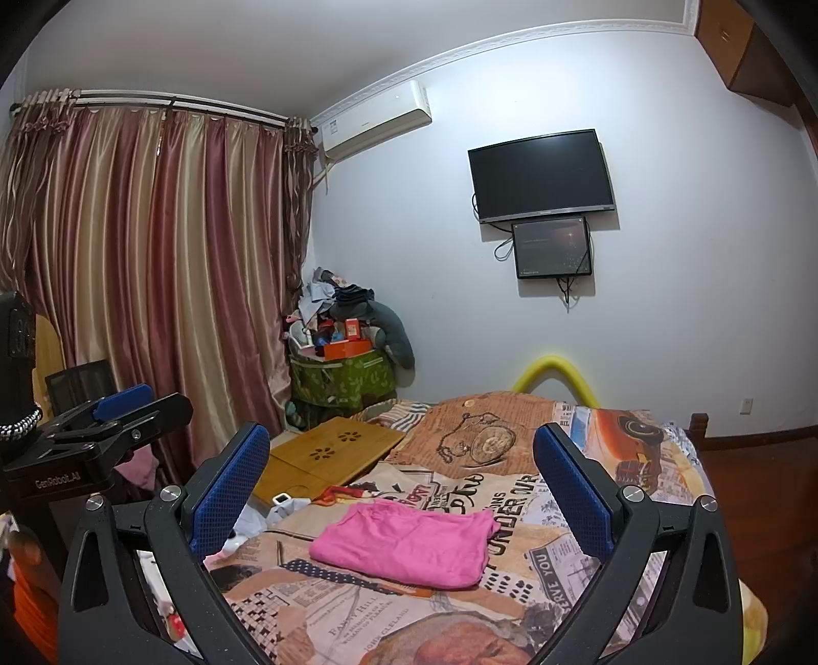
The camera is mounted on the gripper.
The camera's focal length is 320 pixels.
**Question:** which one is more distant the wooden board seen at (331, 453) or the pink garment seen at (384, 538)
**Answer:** The wooden board

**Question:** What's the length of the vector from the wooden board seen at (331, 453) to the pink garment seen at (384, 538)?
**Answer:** 54.3 centimetres

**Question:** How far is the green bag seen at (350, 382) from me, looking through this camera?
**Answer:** 172.6 centimetres

